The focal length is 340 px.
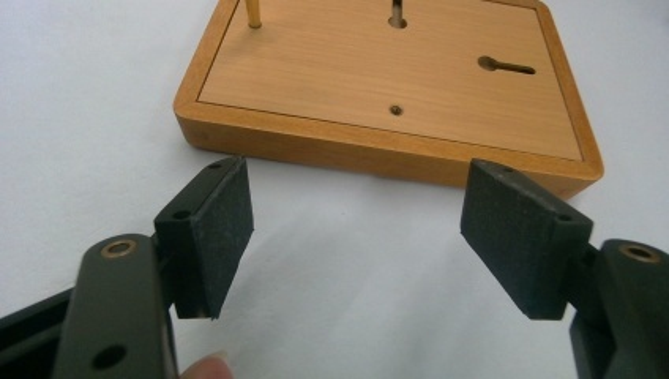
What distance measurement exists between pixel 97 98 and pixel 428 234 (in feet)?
0.501

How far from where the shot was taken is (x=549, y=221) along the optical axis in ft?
0.235

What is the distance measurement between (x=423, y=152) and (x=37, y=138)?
0.152m

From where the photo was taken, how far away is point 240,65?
0.462ft

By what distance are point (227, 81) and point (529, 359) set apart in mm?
149

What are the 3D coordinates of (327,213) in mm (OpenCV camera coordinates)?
(-2, 10, 133)

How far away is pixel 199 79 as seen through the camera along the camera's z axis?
0.441 ft

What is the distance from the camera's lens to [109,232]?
0.391 feet

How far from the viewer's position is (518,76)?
15.8 centimetres

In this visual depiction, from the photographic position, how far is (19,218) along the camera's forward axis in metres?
0.118

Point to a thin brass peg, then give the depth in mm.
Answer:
(254, 15), 149 mm

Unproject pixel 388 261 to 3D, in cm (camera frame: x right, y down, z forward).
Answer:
(2.1, 2.7, 12.6)

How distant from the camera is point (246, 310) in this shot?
0.365 ft

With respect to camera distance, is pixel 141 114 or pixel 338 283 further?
pixel 141 114

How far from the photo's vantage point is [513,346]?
0.116 m

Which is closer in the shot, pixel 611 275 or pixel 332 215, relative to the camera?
pixel 611 275

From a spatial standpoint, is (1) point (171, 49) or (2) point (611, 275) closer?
(2) point (611, 275)
